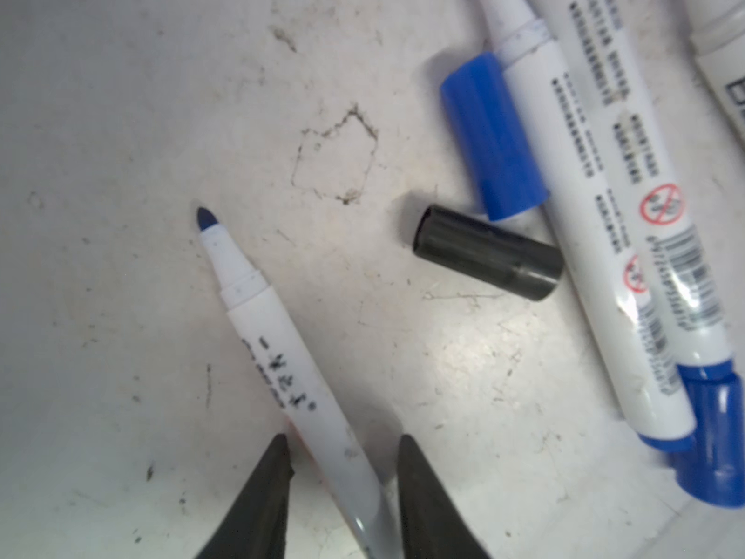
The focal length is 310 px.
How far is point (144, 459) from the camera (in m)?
0.099
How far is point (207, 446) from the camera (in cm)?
9.8
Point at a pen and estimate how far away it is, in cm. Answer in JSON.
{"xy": [256, 311], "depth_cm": 9.1}
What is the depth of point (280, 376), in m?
0.089
